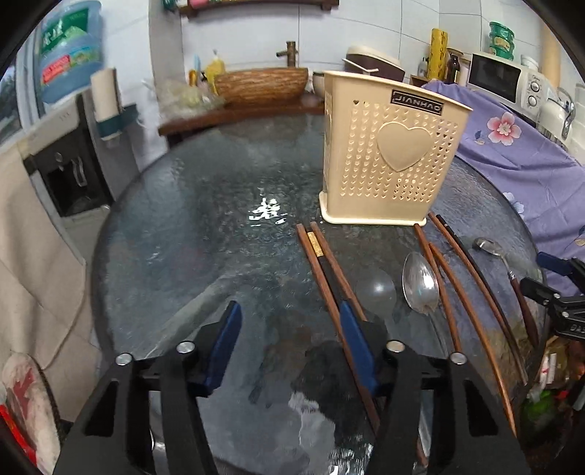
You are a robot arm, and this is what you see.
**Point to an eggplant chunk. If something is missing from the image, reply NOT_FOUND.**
NOT_FOUND

**Point to any basket, then give the depth in meters. If something is missing from the image, reply NOT_FOUND.**
260,84, 0.62 m

**How far is it from the spot at pixel 457,114 over to the spot at pixel 297,214? Round it.**
0.21 m

**Give the pixel coordinates of a cream perforated utensil holder. If something is missing from the image, reply NOT_FOUND.**
391,157

